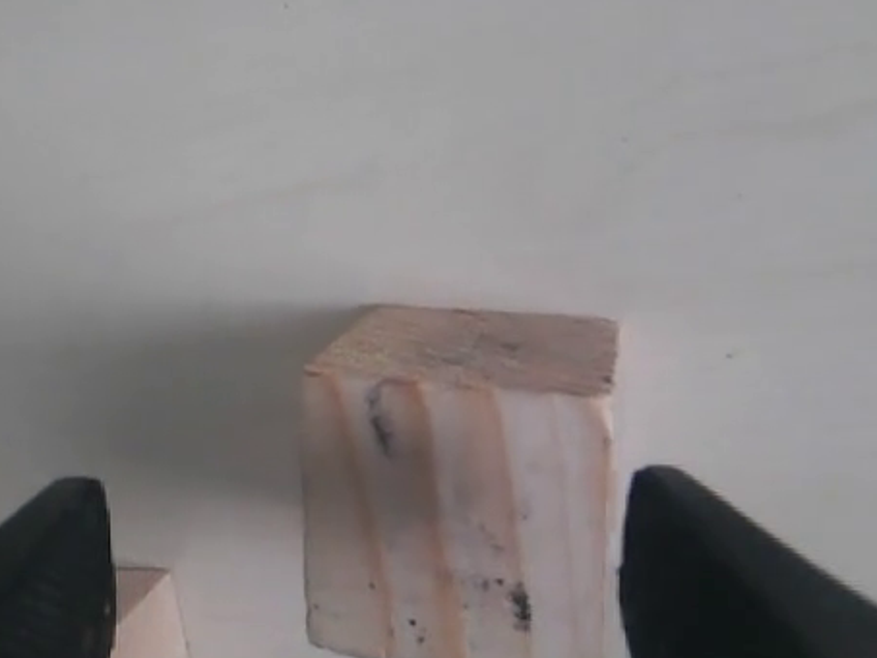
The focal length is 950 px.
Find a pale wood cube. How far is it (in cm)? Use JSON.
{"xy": [459, 426], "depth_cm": 14.9}
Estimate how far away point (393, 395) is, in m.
0.152
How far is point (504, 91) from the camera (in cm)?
18.6
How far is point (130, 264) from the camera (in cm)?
21.8
